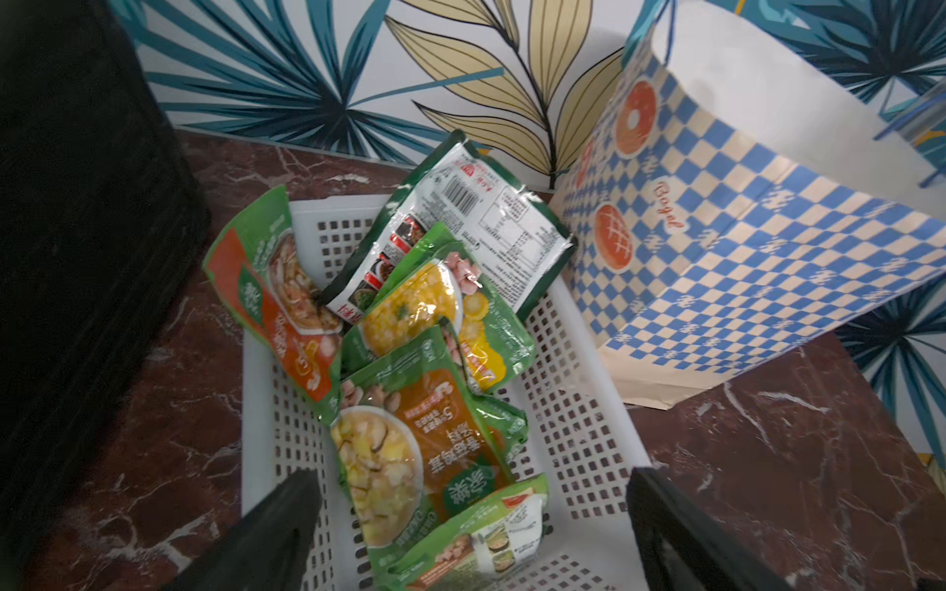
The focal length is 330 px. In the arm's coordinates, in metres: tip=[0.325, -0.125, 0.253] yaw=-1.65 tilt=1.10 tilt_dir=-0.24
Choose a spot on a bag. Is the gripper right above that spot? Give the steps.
Bag: at (740, 232)
Where the gripper would land: (394, 518)
Error right in the picture ≈ 0.167 m
Error up in the picture ≈ 0.131 m
Picture right, in the arm's axes = (cos(yaw), sin(yaw)) = (cos(-1.65), sin(-1.65)) = (-0.079, -0.997)
Picture up, in the arm's axes = (-sin(yaw), cos(yaw)) = (0.997, -0.079)
Move = error right · picture right + error up · picture up = 0.167 · (-0.079, -0.997) + 0.131 · (0.997, -0.079) = (0.117, -0.177) m
New position = tip + move = (0.325, -0.125) + (0.117, -0.177) = (0.442, -0.302) m
Length of the move = √(0.117² + (-0.177)²) = 0.212 m
Lined up (within 0.02 m)? 0.212 ≥ 0.02, so no
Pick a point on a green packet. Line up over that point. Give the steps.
Green packet: at (461, 189)
Where the gripper would land: (394, 518)
Error right in the picture ≈ 0.017 m
Error up in the picture ≈ 0.231 m
Picture right, in the arm's axes = (cos(yaw), sin(yaw)) = (cos(-1.65), sin(-1.65)) = (-0.079, -0.997)
Picture up, in the arm's axes = (-sin(yaw), cos(yaw)) = (0.997, -0.079)
Move = error right · picture right + error up · picture up = 0.017 · (-0.079, -0.997) + 0.231 · (0.997, -0.079) = (0.229, -0.035) m
New position = tip + move = (0.325, -0.125) + (0.229, -0.035) = (0.554, -0.160) m
Length of the move = √(0.229² + (-0.035)²) = 0.232 m
Already lined up (within 0.02 m)? 0.232 ≥ 0.02, so no
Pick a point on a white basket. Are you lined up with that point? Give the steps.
White basket: at (583, 446)
Where the gripper would land: (394, 518)
Error right in the picture ≈ 0.155 m
Error up in the picture ≈ 0.051 m
Picture right, in the arm's axes = (cos(yaw), sin(yaw)) = (cos(-1.65), sin(-1.65)) = (-0.079, -0.997)
Picture up, in the arm's axes = (-sin(yaw), cos(yaw)) = (0.997, -0.079)
Move = error right · picture right + error up · picture up = 0.155 · (-0.079, -0.997) + 0.051 · (0.997, -0.079) = (0.039, -0.159) m
New position = tip + move = (0.325, -0.125) + (0.039, -0.159) = (0.364, -0.284) m
Length of the move = √(0.039² + (-0.159)²) = 0.164 m
Lined up (within 0.02 m)? 0.164 ≥ 0.02, so no
